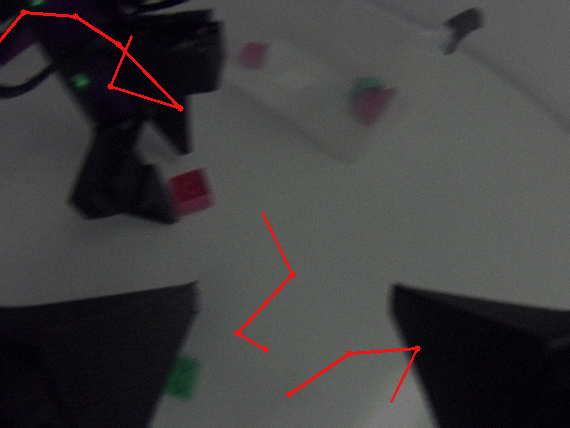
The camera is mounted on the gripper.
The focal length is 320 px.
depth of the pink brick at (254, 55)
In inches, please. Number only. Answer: 12.8
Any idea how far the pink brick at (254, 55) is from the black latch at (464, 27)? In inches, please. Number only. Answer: 8.8
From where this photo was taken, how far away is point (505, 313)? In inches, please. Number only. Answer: 2.1
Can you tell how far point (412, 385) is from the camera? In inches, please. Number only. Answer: 9.0
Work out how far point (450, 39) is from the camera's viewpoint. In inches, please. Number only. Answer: 7.1
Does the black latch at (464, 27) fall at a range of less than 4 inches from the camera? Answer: No
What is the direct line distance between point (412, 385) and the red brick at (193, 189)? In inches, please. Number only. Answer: 10.3
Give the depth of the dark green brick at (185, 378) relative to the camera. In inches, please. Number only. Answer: 7.9
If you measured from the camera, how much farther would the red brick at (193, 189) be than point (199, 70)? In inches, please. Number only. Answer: 4.9
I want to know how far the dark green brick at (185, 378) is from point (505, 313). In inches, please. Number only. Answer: 8.4
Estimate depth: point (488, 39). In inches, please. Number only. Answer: 19.3
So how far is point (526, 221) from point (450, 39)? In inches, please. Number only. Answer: 11.1
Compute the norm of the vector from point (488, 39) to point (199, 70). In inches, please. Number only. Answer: 25.2
